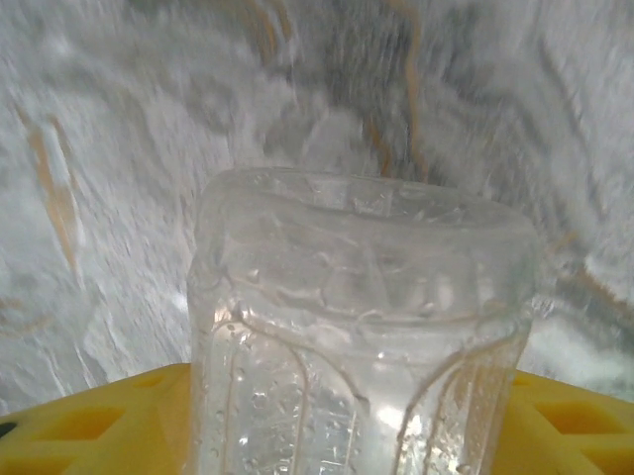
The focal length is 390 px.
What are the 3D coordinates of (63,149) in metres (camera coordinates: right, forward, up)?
(-0.086, 0.128, 0.029)

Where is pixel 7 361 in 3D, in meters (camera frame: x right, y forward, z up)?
(-0.121, 0.148, -0.048)

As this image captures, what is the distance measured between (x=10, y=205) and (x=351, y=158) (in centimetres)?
11.9

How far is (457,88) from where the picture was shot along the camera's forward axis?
4.53 inches

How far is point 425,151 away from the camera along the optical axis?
120mm

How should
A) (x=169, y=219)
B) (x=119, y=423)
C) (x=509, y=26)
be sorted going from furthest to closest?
(x=169, y=219)
(x=509, y=26)
(x=119, y=423)

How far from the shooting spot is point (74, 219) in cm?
13.3

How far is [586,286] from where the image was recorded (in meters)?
0.126

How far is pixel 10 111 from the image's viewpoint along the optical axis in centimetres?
12.6

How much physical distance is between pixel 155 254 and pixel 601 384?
16.1cm

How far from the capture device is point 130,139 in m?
0.125

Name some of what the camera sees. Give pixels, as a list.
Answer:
- clear plastic bottle (357, 328)

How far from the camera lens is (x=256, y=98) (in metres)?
0.120

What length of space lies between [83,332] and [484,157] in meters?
0.153

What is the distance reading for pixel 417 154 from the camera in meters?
0.120

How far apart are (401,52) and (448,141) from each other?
30mm

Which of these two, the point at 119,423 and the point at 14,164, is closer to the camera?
the point at 119,423

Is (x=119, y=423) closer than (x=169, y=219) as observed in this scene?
Yes
